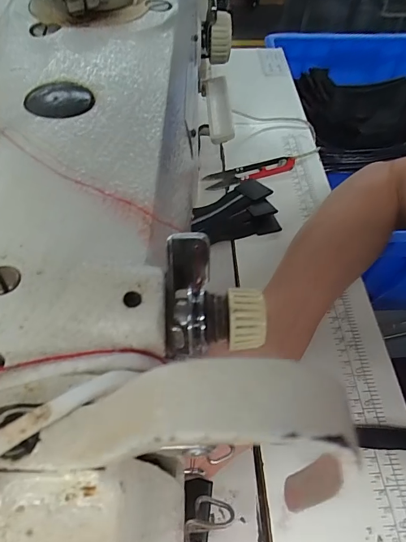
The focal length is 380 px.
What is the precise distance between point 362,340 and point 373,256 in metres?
0.072

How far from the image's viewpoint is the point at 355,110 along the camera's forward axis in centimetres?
74.3

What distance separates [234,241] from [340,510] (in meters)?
0.230

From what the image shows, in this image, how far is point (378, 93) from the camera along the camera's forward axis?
2.634 ft

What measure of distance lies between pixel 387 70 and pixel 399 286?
544 millimetres

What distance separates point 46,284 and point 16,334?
0.039 feet

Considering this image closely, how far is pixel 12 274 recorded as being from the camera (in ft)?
0.266

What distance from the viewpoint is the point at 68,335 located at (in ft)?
0.246

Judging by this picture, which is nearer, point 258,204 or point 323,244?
point 323,244

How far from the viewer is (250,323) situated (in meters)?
0.087

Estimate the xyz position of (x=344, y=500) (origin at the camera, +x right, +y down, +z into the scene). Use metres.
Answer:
(0.092, 0.150, 0.249)

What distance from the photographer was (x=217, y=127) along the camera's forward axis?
369mm

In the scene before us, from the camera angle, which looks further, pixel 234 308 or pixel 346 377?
pixel 346 377

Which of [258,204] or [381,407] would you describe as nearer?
[381,407]

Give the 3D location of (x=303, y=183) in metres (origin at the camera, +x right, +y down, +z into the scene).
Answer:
(0.112, -0.098, 0.426)

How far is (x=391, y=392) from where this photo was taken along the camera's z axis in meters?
0.291

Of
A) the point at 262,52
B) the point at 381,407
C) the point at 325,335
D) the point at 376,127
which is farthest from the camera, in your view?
the point at 376,127

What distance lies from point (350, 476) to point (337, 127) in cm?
64.7

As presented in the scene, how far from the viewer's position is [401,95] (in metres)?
0.777

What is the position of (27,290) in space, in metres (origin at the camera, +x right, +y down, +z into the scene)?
(-0.036, 0.004, 0.079)

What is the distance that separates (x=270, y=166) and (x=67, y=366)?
39.9 centimetres

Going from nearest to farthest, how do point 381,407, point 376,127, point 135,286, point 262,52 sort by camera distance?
1. point 135,286
2. point 381,407
3. point 262,52
4. point 376,127

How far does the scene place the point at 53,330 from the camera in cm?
7.5
